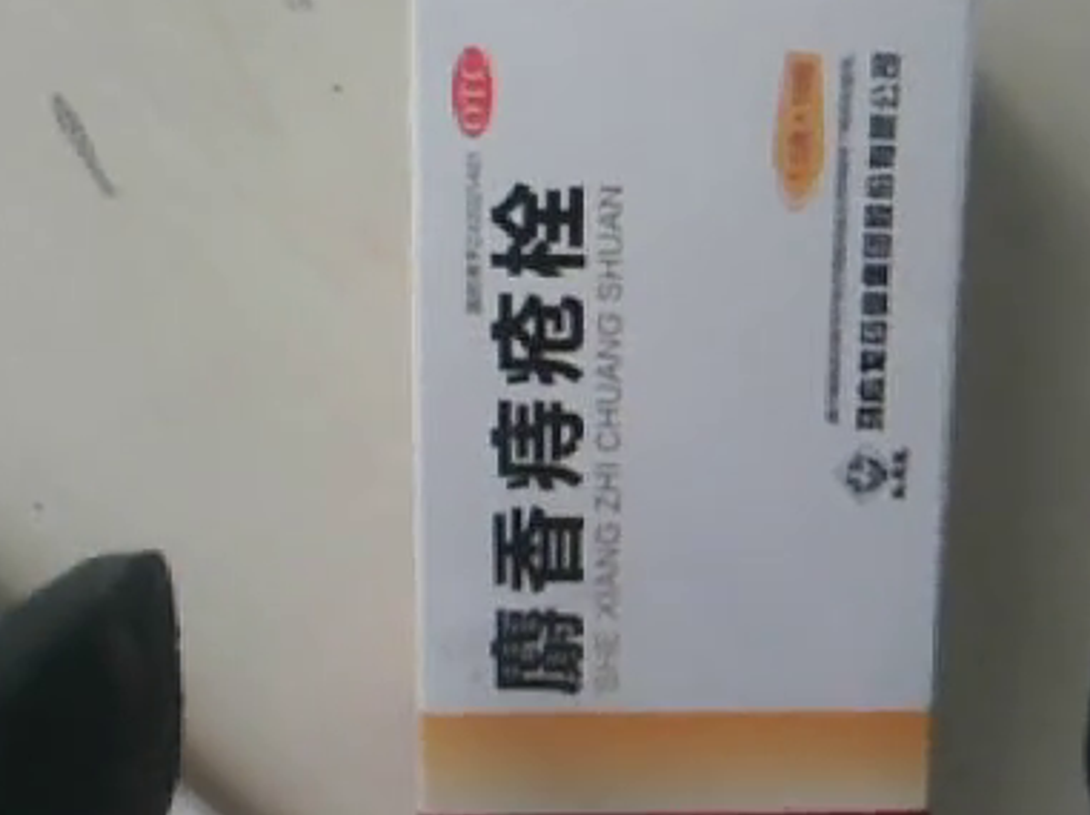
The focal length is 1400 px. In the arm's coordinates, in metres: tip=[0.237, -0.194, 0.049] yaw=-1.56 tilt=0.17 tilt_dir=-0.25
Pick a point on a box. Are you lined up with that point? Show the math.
Box: pixel (688, 173)
Where the gripper would land: (643, 527)
Offset right in the picture ≈ 0.004 m
Offset up in the picture ≈ 0.038 m
Picture right, in the arm's axes = (cos(yaw), sin(yaw)) = (cos(-1.56), sin(-1.56)) = (0.011, -1.000)
Picture up, in the arm's axes = (-sin(yaw), cos(yaw)) = (1.000, 0.011)
Move = offset right · picture right + offset up · picture up = 0.004 · (0.011, -1.000) + 0.038 · (1.000, 0.011) = (0.038, -0.004) m
New position = tip + move = (0.237, -0.194) + (0.038, -0.004) = (0.275, -0.198) m
Length of the move = √(0.038² + (-0.004)²) = 0.038 m
Lined up (within 0.02 m)? 0.038 ≥ 0.02, so no
